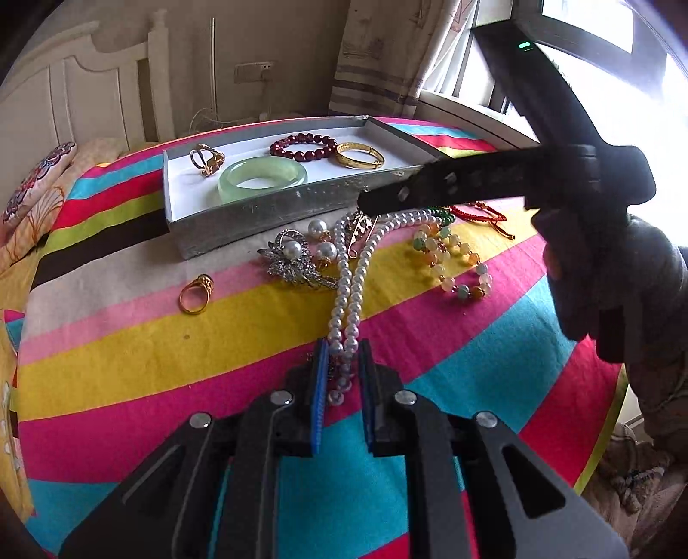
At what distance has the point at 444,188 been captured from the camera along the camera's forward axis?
0.103 m

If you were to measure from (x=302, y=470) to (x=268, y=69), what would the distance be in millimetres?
1192

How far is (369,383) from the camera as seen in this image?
0.089m

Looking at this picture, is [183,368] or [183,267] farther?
[183,267]

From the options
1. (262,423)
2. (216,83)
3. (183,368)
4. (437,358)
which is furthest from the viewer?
(216,83)

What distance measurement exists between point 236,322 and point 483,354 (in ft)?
0.473

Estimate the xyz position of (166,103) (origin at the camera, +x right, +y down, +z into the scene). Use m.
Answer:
(-0.644, -0.652, 0.635)

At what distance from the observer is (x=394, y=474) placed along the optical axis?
0.094 m

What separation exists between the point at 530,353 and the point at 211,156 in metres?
0.360

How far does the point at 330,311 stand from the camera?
14.9cm

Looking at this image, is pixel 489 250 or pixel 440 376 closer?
pixel 440 376

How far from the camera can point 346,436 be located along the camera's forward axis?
0.344 ft

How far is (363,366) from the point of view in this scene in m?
0.100

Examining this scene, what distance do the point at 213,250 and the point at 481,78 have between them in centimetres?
105.3

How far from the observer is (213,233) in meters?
0.159

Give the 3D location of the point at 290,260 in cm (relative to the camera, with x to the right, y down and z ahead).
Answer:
(-3.3, -1.4, 16.0)

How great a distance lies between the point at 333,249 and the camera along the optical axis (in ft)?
0.555
